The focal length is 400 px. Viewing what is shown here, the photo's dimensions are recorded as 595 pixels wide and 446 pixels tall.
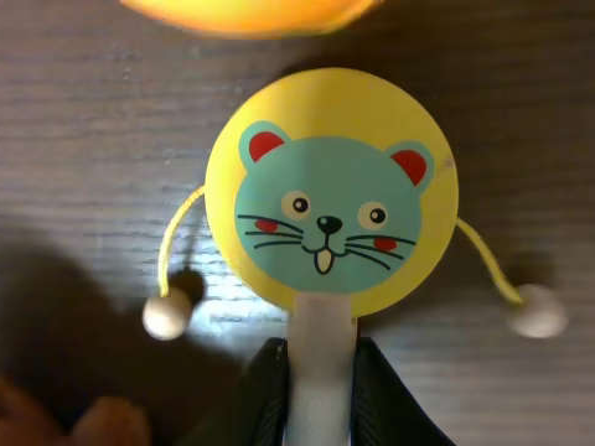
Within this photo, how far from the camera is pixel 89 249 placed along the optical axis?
11.2 centimetres

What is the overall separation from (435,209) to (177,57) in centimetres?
6.8

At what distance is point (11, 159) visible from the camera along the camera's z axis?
10.8cm

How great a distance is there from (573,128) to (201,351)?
0.109 meters

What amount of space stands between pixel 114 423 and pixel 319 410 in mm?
65

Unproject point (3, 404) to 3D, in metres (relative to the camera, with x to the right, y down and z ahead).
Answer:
(-0.072, 0.044, 0.101)

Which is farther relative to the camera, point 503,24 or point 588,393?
point 588,393

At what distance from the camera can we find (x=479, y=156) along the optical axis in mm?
89

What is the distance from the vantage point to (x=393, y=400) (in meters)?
0.066

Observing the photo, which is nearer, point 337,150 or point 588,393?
point 337,150

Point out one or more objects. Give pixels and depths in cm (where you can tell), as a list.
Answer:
- round yellow drum toy (332, 205): 8.2 cm
- yellow plush toy (248, 11)

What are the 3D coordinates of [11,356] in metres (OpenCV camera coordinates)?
(-0.087, 0.041, 0.126)

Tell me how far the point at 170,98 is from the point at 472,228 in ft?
0.256

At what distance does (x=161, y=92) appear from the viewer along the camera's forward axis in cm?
9.7

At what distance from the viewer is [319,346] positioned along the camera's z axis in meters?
0.083

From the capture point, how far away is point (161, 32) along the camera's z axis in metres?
0.093

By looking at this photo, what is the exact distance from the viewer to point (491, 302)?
0.098 m
